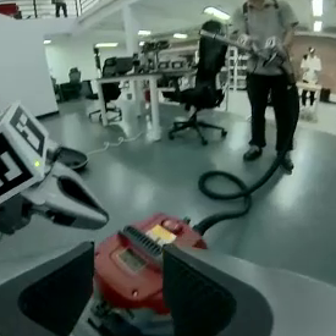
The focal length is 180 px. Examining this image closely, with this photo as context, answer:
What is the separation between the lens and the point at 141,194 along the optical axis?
1200 millimetres

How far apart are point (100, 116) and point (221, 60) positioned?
7.303ft

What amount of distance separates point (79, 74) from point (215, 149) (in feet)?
18.032

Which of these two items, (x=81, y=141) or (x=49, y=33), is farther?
(x=49, y=33)

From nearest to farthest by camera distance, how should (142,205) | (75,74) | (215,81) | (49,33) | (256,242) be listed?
(256,242) < (142,205) < (215,81) < (49,33) < (75,74)

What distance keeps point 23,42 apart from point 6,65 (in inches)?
24.91

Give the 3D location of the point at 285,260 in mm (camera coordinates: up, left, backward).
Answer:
(-419, -543, -755)

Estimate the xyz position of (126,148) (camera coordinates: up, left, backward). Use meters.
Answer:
(0.201, 0.424, -1.845)

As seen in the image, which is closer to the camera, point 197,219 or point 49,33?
point 197,219

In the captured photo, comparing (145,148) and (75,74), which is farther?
(75,74)

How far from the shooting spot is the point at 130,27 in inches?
130.00

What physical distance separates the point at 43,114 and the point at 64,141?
197.0cm

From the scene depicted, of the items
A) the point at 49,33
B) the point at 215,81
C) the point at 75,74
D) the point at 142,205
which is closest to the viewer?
the point at 142,205

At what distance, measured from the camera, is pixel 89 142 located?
6.646 ft

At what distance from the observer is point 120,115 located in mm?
3098

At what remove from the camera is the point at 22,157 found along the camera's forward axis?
0.142m

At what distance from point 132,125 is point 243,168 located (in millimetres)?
1666

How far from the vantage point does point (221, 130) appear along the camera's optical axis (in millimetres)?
2059

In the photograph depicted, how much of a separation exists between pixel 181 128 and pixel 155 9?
3.585 m

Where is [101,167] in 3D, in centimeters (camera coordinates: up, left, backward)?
(0.7, 56.8, -151.8)

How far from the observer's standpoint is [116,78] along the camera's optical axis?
75.96 inches

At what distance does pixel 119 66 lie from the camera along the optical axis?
208.2 cm

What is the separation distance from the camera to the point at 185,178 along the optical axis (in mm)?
1356
